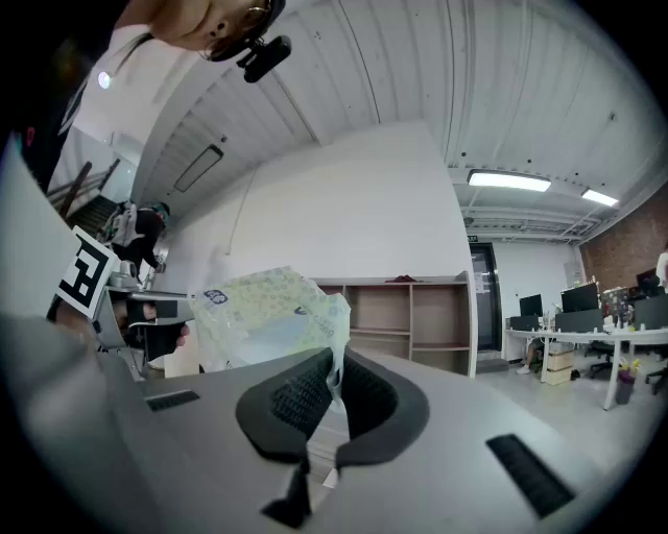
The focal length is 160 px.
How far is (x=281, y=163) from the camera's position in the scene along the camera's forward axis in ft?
5.289

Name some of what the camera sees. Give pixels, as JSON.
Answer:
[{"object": "pack", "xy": [265, 314]}, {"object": "shelf", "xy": [412, 318]}]

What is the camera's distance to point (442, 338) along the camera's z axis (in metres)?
0.664

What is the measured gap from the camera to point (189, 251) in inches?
76.33

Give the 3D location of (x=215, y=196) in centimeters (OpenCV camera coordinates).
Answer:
(-197.7, -117.1, 210.6)

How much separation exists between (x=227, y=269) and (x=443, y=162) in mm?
2119

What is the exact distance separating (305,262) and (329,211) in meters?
0.417

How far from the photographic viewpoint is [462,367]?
51.5 cm

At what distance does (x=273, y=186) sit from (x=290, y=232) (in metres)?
0.716

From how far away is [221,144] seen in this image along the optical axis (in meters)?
1.399

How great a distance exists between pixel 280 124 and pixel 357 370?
209.8 cm

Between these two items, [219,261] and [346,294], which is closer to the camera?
[346,294]

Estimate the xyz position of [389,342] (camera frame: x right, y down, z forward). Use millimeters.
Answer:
(275, 381, 730)

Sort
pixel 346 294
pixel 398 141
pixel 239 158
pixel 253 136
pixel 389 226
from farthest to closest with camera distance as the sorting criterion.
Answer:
pixel 239 158 → pixel 253 136 → pixel 398 141 → pixel 389 226 → pixel 346 294

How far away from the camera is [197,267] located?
5.517 ft

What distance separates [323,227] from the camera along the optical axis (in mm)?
1097

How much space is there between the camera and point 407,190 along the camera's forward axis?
0.953 meters

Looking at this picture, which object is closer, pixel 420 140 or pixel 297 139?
pixel 420 140
